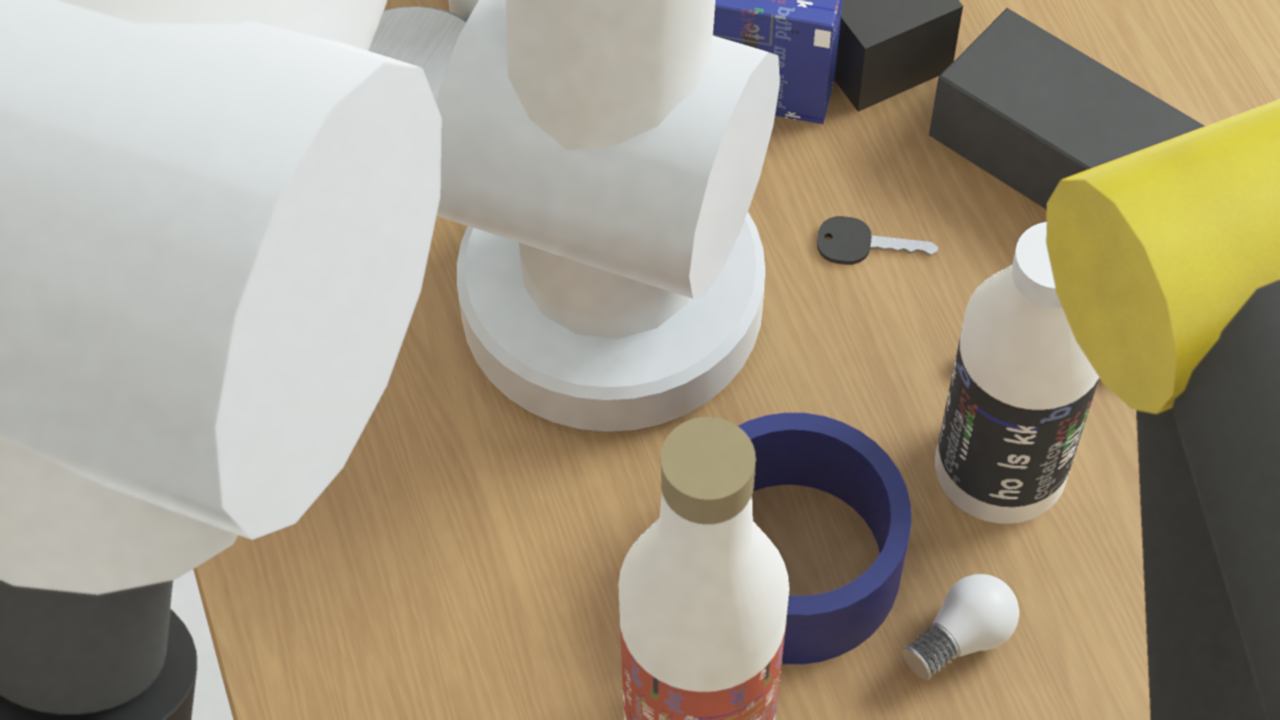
**Question:** Along the viewing direction, how far away is the block at pixel (x=1043, y=109) (centimetres)? Number only.
**Answer:** 101.3

**Question:** Find the distance between the key at pixel (x=860, y=241) and the camera. Answer in centimetres. Number only.
**Answer:** 102.7

**Question:** Does the surface at (x=349, y=705) appear deeper in the image than the bottle at pixel (x=703, y=589)? Answer yes or no.
**Answer:** Yes

